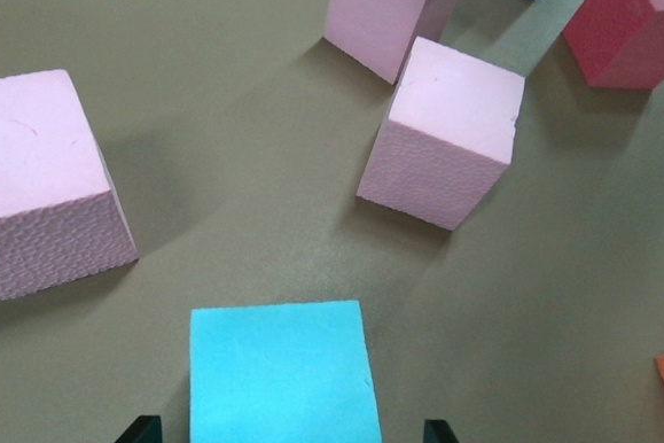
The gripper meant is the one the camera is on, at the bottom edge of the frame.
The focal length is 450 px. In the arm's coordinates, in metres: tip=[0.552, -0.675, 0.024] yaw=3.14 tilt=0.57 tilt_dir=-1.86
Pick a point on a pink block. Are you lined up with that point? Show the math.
Pink block: at (38, 223)
Spot straight below the gripper: (293, 441)
Offset right in the picture ≈ -0.096 m
Offset up in the picture ≈ 0.072 m
Picture right, in the arm's axes = (cos(yaw), sin(yaw)) = (cos(3.14), sin(3.14)) = (-1.000, 0.002)
Picture up, in the arm's axes = (-sin(yaw), cos(yaw)) = (-0.002, -1.000)
Move = offset right * picture right + offset up * picture up = -0.096 * (-1.000, 0.002) + 0.072 * (-0.002, -1.000) = (0.096, -0.072) m
Target = tip + move = (0.552, -0.675) + (0.096, -0.072) = (0.648, -0.747) m
Length of the move = sqrt(0.096^2 + (-0.072)^2) = 0.120 m
Lined up (within 0.02 m)? 0.120 >= 0.02, so no
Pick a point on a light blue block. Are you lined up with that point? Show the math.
Light blue block: at (286, 418)
Spot straight below the gripper: (293, 441)
Offset right in the picture ≈ -0.005 m
Offset up in the picture ≈ 0.004 m
Picture right, in the arm's axes = (cos(yaw), sin(yaw)) = (cos(3.14), sin(3.14)) = (-1.000, 0.002)
Picture up, in the arm's axes = (-sin(yaw), cos(yaw)) = (-0.002, -1.000)
Move = offset right * picture right + offset up * picture up = -0.005 * (-1.000, 0.002) + 0.004 * (-0.002, -1.000) = (0.005, -0.004) m
Target = tip + move = (0.552, -0.675) + (0.005, -0.004) = (0.557, -0.679) m
Length of the move = sqrt(0.005^2 + (-0.004)^2) = 0.006 m
Lined up (within 0.02 m)? 0.006 < 0.02, so yes
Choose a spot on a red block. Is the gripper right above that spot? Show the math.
Red block: at (624, 38)
Spot straight below the gripper: (293, 441)
Offset right in the picture ≈ 0.220 m
Offset up in the picture ≈ 0.254 m
Picture right, in the arm's axes = (cos(yaw), sin(yaw)) = (cos(3.14), sin(3.14)) = (-1.000, 0.002)
Picture up, in the arm's axes = (-sin(yaw), cos(yaw)) = (-0.002, -1.000)
Move = offset right * picture right + offset up * picture up = 0.220 * (-1.000, 0.002) + 0.254 * (-0.002, -1.000) = (-0.221, -0.254) m
Target = tip + move = (0.552, -0.675) + (-0.221, -0.254) = (0.331, -0.929) m
Length of the move = sqrt((-0.221)^2 + (-0.254)^2) = 0.337 m
Lined up (within 0.02 m)? 0.337 >= 0.02, so no
